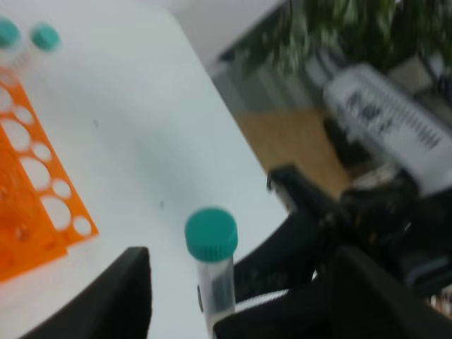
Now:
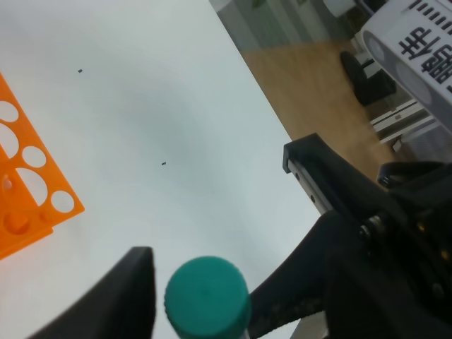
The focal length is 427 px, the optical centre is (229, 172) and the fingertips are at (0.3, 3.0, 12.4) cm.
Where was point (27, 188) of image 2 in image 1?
[50, 217]
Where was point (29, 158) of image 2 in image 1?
[56, 190]
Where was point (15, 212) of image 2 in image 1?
[45, 231]
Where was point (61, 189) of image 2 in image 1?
[81, 216]
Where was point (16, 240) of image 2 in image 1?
[45, 254]
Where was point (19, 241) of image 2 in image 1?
[47, 256]
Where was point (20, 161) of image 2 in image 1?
[51, 191]
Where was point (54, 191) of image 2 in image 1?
[76, 217]
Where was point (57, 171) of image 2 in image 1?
[79, 201]
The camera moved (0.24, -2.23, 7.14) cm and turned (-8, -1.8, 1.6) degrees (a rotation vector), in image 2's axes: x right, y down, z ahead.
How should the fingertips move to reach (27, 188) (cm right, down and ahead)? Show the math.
In image 1: (50, 217)
Lens distortion: small
Corrected for the turn = (50, 217) rotated by (8, 1.8, -1.6) degrees = (67, 162)
Disparity in x = 67 − 27 = 40 px
Pixels from centre = 67 − 229 = -162 px
Depth = (focal length × move right − pixels from centre × move ahead) ÷ disparity = (427 × 0.24 − (-162) × 7.14) ÷ 40 = (102.48 − (-1156.68)) ÷ 40 = 1259.16 ÷ 40 = 31.5 cm
Right of the camera ≈ -14.7 cm
Down from the camera ≈ 1.2 cm
Offset = (right, down, depth) − fingertips = (-14.7, 1.2, 31.5) − (0.3, 3.0, 12.4) = (-15.0, -1.8, 19.1) cm
Between the fingers? no
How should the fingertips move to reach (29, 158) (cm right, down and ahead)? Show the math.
In image 1: (56, 190)
Lens distortion: small
Corrected for the turn = (56, 190) rotated by (8, 1.8, -1.6) degrees = (71, 135)
Disparity in x = 71 − 29 = 42 px
Pixels from centre = 71 − 229 = -158 px
Depth = (focal length × move right − pixels from centre × move ahead) ÷ disparity = (427 × 0.24 − (-158) × 7.14) ÷ 42 = (102.48 − (-1128.12)) ÷ 42 = 1230.6 ÷ 42 = 29.3 cm
Right of the camera = (x − centre x) × depth ÷ focal length = (29 − 229) × 29.3 ÷ 427 = -13.7 cm
Down from the camera = (y − centre y) × depth ÷ focal length = (158 − 172) × 29.3 ÷ 427 = -1.0 cm
Offset = (right, down, depth) − fingertips = (-13.7, -1.0, 29.3) − (0.3, 3.0, 12.4) = (-14.0, -4.0, 16.9) cm
Between the fingers? no
